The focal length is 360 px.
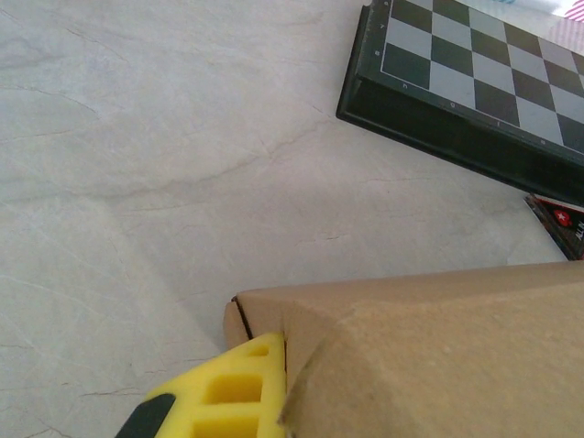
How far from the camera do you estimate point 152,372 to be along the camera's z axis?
170 millimetres

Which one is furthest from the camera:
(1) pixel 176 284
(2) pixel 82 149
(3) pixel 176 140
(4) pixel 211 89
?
(4) pixel 211 89

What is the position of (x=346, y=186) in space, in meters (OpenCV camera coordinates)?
(0.039, -0.023, 0.258)

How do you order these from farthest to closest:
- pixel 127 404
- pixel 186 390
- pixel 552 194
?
pixel 552 194 → pixel 127 404 → pixel 186 390

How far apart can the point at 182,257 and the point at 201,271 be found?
13 mm

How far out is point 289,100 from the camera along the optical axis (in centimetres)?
28.6

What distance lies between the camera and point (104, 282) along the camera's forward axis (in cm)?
18.4

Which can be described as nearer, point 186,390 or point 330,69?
point 186,390

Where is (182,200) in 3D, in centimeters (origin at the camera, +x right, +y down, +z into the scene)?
(-6.7, -1.1, 21.9)

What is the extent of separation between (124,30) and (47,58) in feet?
0.201

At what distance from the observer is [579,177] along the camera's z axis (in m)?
0.286

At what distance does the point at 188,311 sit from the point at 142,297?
0.025m

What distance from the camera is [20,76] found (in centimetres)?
23.1

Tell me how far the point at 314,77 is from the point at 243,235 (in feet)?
0.546

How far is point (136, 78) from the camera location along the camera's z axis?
255mm

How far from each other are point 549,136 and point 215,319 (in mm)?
288

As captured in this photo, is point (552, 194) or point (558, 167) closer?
point (558, 167)

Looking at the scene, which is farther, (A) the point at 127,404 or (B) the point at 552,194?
(B) the point at 552,194

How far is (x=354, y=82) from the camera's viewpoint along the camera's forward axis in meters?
0.271

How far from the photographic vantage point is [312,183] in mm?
251

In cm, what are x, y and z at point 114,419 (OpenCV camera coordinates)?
(-7.9, 8.9, 15.8)

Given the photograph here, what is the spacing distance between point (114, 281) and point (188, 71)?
6.71 inches

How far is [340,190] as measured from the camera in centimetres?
25.5
